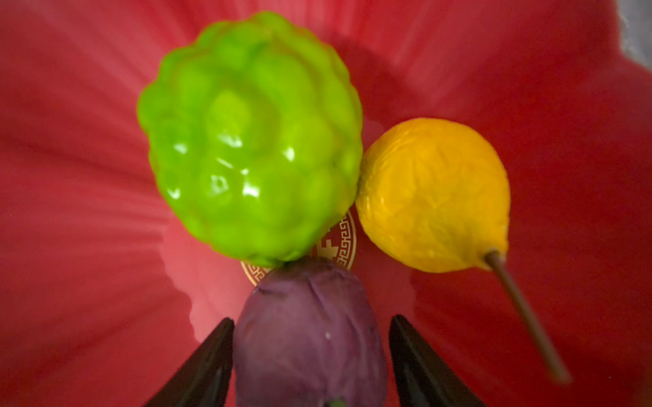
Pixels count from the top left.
Viewed upside down, would the yellow fruit at (433, 190) look lower in the photo than the bumpy green ball?
no
Suppose a light puff of air blows the yellow fruit at (433, 190) slightly toward the camera's right. Do the yellow fruit at (433, 190) and the bumpy green ball end up closer together or further apart?
further apart
If the image were rotated 90 degrees counterclockwise, would the yellow fruit at (433, 190) be above or below the bumpy green ball?
above
